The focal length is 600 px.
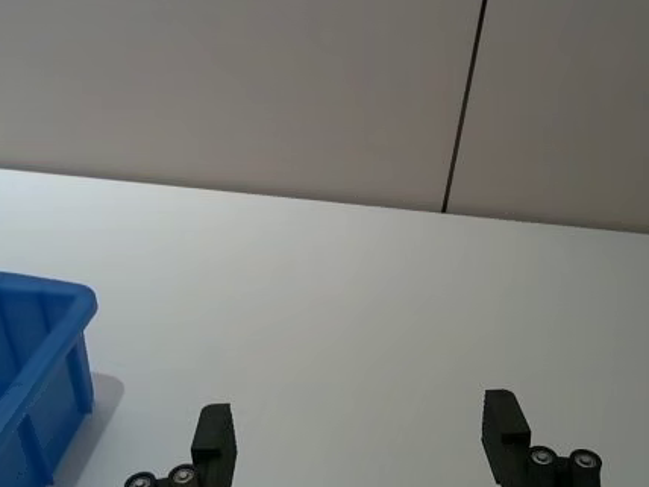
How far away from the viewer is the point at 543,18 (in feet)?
1.548

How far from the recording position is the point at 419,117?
524 mm

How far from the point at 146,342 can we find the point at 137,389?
0.135ft

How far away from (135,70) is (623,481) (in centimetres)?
47.3

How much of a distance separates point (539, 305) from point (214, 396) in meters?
0.252

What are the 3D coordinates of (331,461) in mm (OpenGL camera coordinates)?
(4, -118, -319)

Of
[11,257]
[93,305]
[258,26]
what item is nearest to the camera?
[93,305]

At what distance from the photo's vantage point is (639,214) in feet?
1.824

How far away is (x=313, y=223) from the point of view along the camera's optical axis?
1.709 ft

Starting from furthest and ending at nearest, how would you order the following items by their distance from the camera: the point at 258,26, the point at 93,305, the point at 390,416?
the point at 258,26 → the point at 390,416 → the point at 93,305

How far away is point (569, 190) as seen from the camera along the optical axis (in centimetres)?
54.9

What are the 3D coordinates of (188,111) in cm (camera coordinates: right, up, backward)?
(-11.9, 11.6, -53.4)

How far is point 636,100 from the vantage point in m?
0.498

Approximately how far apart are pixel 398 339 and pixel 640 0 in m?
0.324

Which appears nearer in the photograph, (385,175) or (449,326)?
(449,326)

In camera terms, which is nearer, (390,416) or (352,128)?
(390,416)

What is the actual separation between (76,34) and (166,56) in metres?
0.075

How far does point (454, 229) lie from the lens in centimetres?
53.2

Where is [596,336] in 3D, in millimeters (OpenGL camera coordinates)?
(198, -67, -424)

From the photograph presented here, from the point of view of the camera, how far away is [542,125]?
1.700 ft

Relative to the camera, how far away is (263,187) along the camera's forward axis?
0.568 metres

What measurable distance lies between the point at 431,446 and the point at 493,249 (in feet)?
0.736

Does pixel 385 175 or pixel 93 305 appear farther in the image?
pixel 385 175
